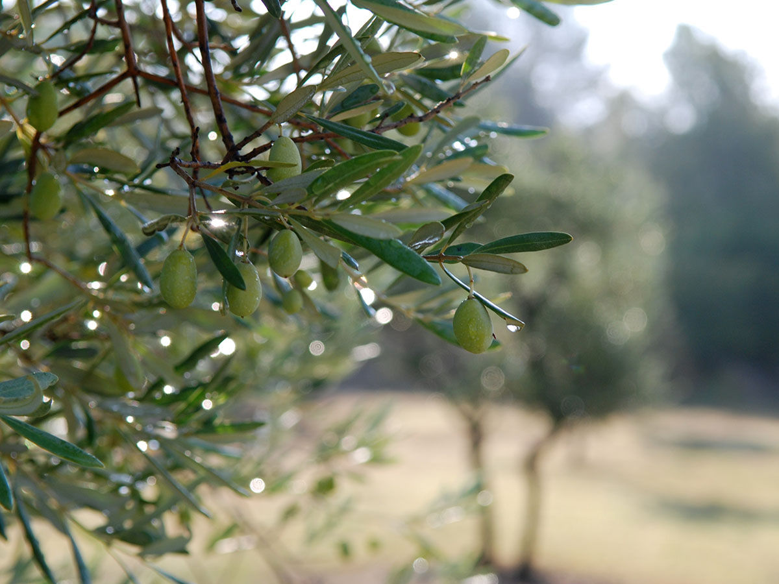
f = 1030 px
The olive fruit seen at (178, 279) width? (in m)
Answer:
Looks like 0.014 meters.
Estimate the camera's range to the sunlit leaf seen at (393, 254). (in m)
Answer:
About 0.368 meters.
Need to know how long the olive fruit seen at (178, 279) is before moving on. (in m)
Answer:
About 0.023 meters, I think.
